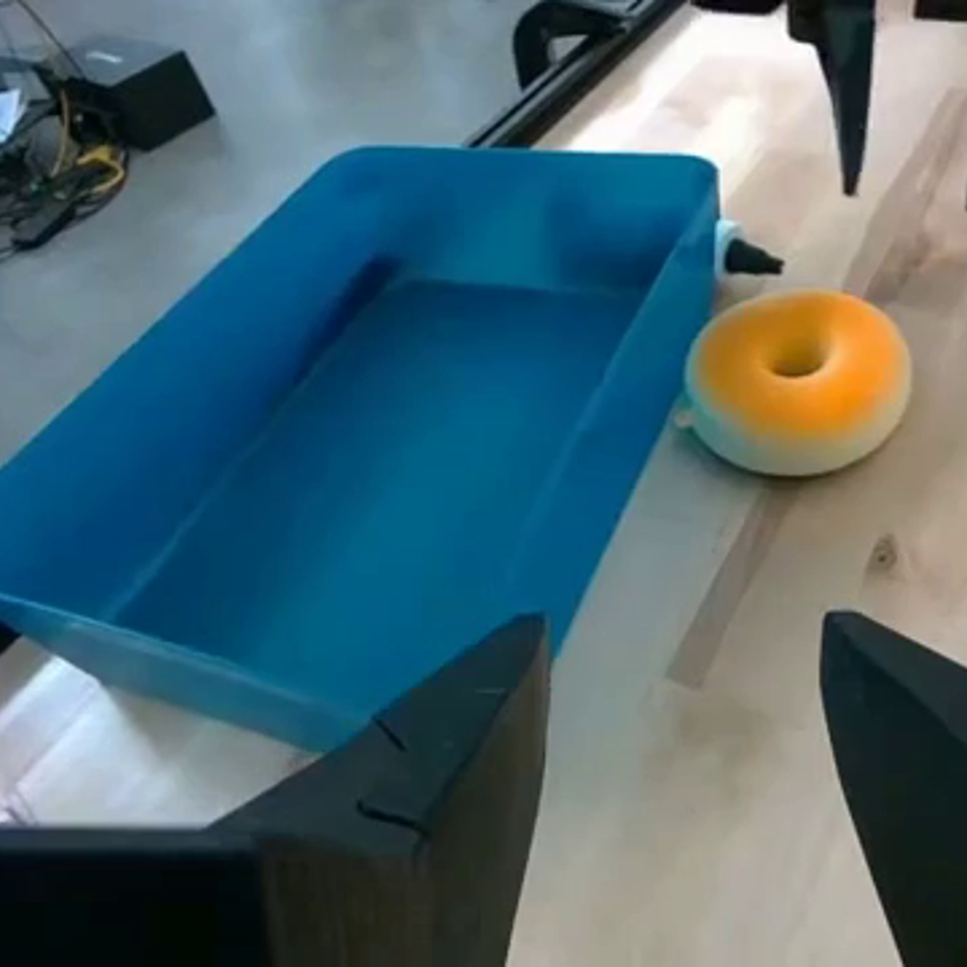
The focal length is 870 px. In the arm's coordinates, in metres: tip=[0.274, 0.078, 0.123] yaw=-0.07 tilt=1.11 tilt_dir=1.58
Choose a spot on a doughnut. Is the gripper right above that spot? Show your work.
Doughnut: at (799, 361)
Spot straight below the gripper: (747, 957)
Error right in the image ≈ 0.041 m
Error up in the image ≈ 0.193 m
Image right, in the arm's axes = (cos(yaw), sin(yaw)) = (cos(-0.07), sin(-0.07)) = (0.998, -0.070)
Image up, in the arm's axes = (-sin(yaw), cos(yaw)) = (0.070, 0.998)
Move = error right × image right + error up × image up = 0.041 × (0.998, -0.070) + 0.193 × (0.070, 0.998) = (0.054, 0.190) m
Goal = tip + move = (0.274, 0.078) + (0.054, 0.190) = (0.328, 0.268) m
Distance to move = √(0.054² + 0.190²) = 0.198 m
Lined up (within 0.02 m)? 0.198 ≥ 0.02, so no
